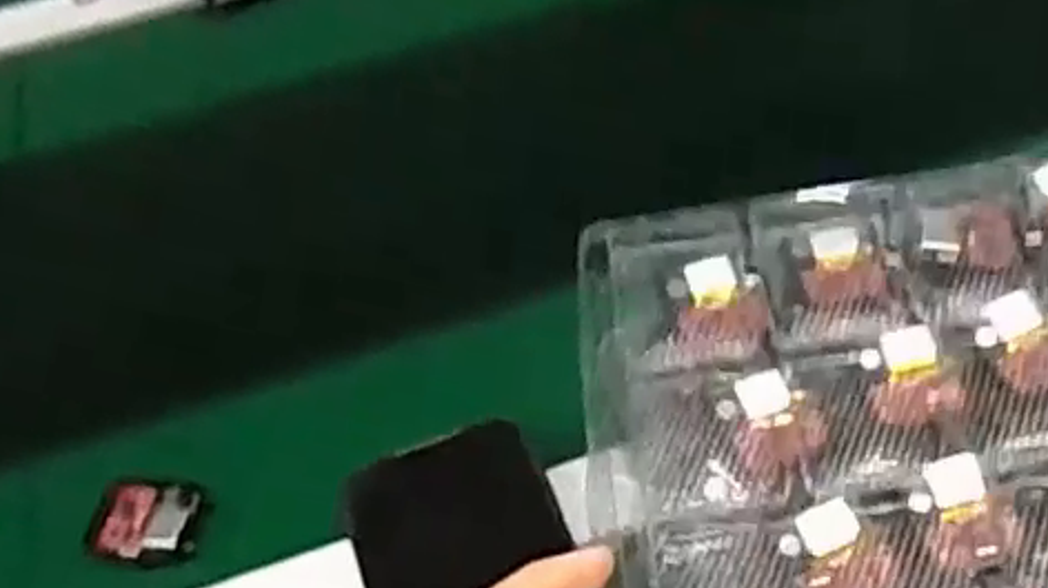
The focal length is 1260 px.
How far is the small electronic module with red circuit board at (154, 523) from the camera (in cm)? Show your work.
Opposite edges: (89, 524), (201, 523)
Physical span ≈ 4.6 cm
Span in the image = √((201 − 89)² + (524 − 523)²) = 112 px
Depth = focal length × physical span / span in the image = 1260 × 4.6 / 112 = 51.8 cm
